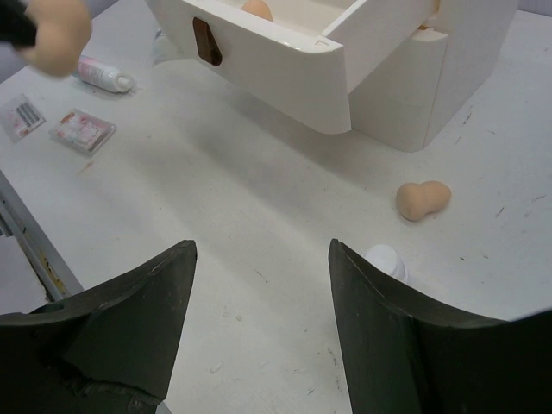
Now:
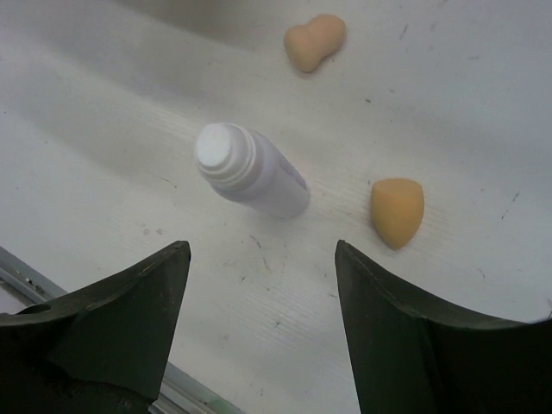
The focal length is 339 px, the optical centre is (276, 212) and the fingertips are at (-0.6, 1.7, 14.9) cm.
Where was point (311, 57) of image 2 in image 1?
[421, 209]
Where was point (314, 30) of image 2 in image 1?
[428, 190]
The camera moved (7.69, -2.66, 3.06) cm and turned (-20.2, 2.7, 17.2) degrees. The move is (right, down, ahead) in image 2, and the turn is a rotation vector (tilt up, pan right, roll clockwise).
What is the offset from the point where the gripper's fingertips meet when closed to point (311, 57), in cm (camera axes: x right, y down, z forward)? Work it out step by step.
In image 1: (421, 209)
Lens distortion: small
Without the rotation = (421, 209) rotated by (20.2, -2.7, -17.2) degrees = (388, 42)
Shift in x = 388 − 311 = 77 px
Pixels from centre = 388 − 276 = 112 px
Depth = (focal length × move right − pixels from centre × move ahead) ÷ shift = (339 × 7.69 − 112 × 3.06) ÷ 77 = (2606.91 − 342.72) ÷ 77 = 2264.19 ÷ 77 = 29.4 cm
Right of the camera = (x − centre x) × depth ÷ focal length = (311 − 276) × 29.4 ÷ 339 = 3.0 cm
Down from the camera = (y − centre y) × depth ÷ focal length = (57 − 212) × 29.4 ÷ 339 = -13.4 cm
From the fingertips = (right, down, depth) − fingertips = (3.0, -13.4, 29.4) − (-0.6, 1.7, 14.9) = (3.6, -15.1, 14.5) cm
Is that point where the fingertips would close? no
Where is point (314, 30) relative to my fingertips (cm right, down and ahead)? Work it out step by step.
In image 1: (428, 190)
Lens distortion: small
Without the rotation = (428, 190) rotated by (20.2, -2.7, -17.2) degrees = (392, 17)
Shift in x = 392 − 314 = 78 px
Pixels from centre = 392 − 276 = 116 px
Depth = (focal length × move right − pixels from centre × move ahead) ÷ shift = (339 × 7.69 − 116 × 3.06) ÷ 78 = (2606.91 − 354.96) ÷ 78 = 2251.95 ÷ 78 = 28.9 cm
Right of the camera = (x − centre x) × depth ÷ focal length = (314 − 276) × 28.9 ÷ 339 = 3.2 cm
Down from the camera = (y − centre y) × depth ÷ focal length = (30 − 212) × 28.9 ÷ 339 = -15.5 cm
From the fingertips = (right, down, depth) − fingertips = (3.2, -15.5, 28.9) − (-0.6, 1.7, 14.9) = (3.8, -17.2, 14.0) cm
Is that point where the fingertips would close? no
